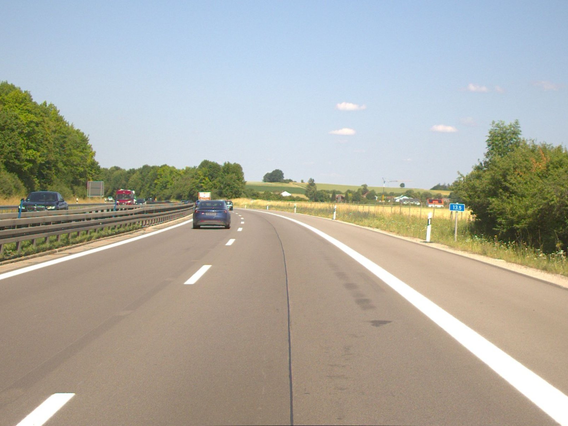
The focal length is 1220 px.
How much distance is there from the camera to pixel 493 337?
13.5 m

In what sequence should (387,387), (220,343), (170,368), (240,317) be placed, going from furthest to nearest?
1. (240,317)
2. (220,343)
3. (170,368)
4. (387,387)

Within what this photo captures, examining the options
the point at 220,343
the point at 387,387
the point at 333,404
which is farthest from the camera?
the point at 220,343

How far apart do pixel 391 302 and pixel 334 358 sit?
6.13m

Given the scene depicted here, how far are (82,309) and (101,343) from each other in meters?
4.06

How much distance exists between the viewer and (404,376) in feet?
33.9

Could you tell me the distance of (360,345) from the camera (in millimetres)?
12461

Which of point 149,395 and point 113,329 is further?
point 113,329

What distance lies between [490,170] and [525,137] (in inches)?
97.3

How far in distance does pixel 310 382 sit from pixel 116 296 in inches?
355

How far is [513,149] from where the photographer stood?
46299mm

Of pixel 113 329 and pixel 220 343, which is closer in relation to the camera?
pixel 220 343

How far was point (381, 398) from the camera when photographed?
30.1 ft

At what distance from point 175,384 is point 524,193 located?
31.0m

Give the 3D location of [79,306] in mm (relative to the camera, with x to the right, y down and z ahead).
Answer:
(-2820, 1275, 16800)

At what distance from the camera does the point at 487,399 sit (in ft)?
30.2

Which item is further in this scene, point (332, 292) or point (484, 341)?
point (332, 292)

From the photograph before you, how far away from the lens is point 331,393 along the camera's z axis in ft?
31.1

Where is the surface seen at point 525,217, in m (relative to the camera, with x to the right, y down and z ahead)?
(7.37, 0.13, 37.06)

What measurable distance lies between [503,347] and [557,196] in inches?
777

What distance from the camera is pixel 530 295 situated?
62.5ft

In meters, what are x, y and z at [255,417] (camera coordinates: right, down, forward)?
(-0.20, 1.42, 8.49)

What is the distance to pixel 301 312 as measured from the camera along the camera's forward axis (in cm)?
1599
